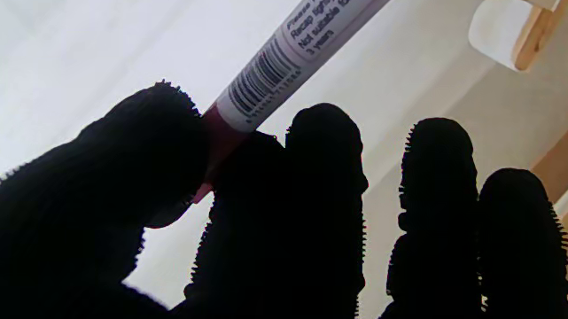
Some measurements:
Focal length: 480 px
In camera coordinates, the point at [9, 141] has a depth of 37 centimetres.
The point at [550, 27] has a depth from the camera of 32 centimetres.
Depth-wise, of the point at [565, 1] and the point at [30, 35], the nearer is the point at [565, 1].
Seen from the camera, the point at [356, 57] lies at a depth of 33 centimetres.
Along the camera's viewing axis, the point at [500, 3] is 32 centimetres out.
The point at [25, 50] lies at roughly 37 centimetres from the camera.
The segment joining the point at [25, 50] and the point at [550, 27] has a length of 38 centimetres.
